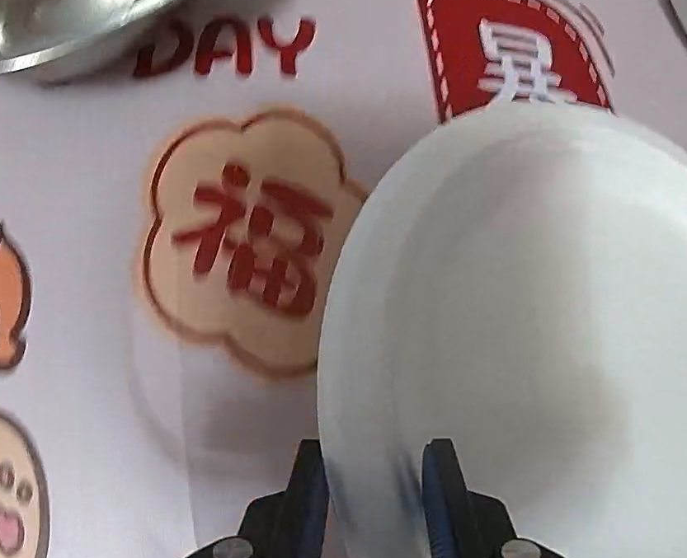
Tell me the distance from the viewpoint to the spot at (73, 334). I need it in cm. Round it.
Approximately 15 cm.
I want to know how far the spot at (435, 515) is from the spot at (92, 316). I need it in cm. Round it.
Approximately 12 cm.
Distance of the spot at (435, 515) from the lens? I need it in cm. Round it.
Approximately 9 cm.
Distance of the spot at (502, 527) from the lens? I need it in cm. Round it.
Approximately 8 cm.
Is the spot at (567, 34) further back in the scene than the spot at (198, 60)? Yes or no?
Yes.
